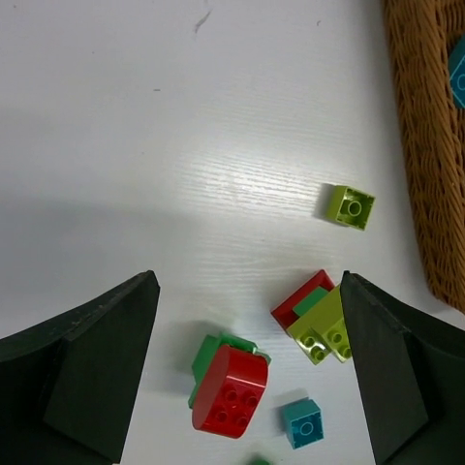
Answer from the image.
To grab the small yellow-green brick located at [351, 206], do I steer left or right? Right.
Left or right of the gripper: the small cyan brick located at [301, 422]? Right.
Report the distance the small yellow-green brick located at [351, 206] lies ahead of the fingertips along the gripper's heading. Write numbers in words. One hundred fifty-one millimetres.
